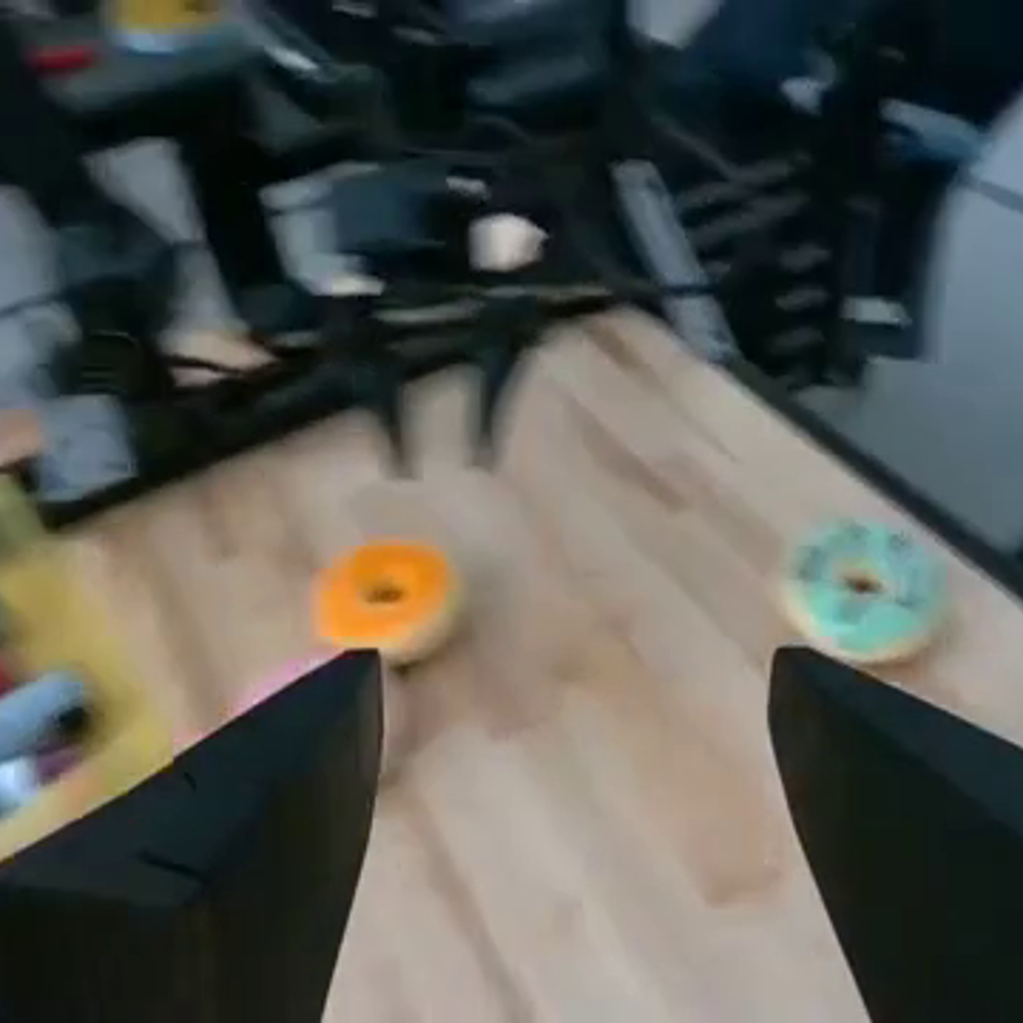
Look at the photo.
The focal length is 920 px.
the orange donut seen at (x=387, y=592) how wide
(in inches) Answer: 3 inches
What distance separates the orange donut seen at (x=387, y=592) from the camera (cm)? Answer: 51 centimeters
